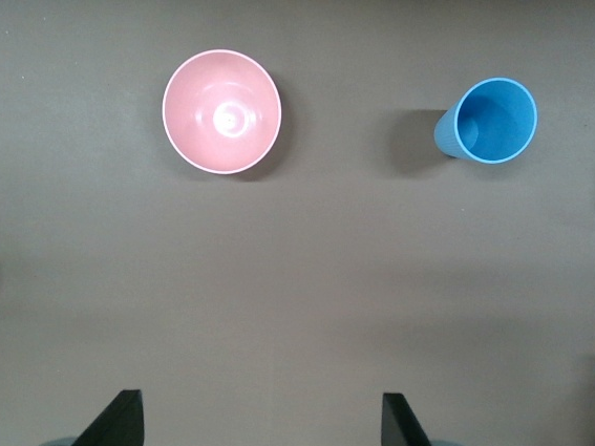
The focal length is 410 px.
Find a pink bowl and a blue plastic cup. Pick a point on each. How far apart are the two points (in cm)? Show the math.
Pink bowl: at (221, 104), depth ≈ 49.3 cm
Blue plastic cup: at (490, 125), depth ≈ 47.6 cm
Gap in the image plane ≈ 32.1 cm
Depth gap = 49.3 - 47.6 = 1.7 cm
Total distance = √(gap in the image plane² + depth gap²) = √(32.1² + 1.7²) = 32.1 cm
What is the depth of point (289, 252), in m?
0.54
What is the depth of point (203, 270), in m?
0.54
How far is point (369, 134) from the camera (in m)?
0.51
